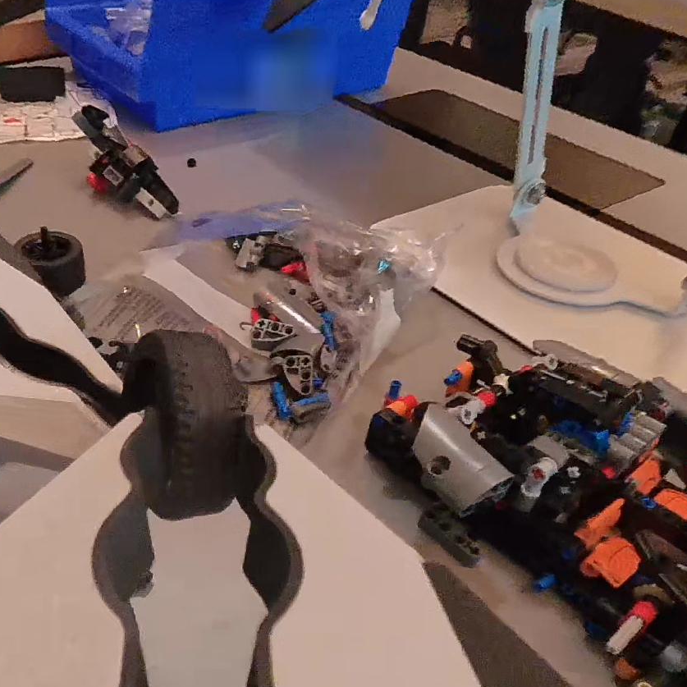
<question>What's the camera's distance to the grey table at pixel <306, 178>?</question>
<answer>57.1 centimetres from the camera.</answer>
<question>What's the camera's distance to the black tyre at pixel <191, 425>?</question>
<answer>13.1 centimetres from the camera.</answer>
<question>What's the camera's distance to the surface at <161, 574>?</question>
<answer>24.8 centimetres from the camera.</answer>
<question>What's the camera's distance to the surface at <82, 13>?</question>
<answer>70.1 centimetres from the camera.</answer>
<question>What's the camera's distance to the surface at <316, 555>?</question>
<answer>9.1 centimetres from the camera.</answer>
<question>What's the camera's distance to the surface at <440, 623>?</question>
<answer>8.2 centimetres from the camera.</answer>
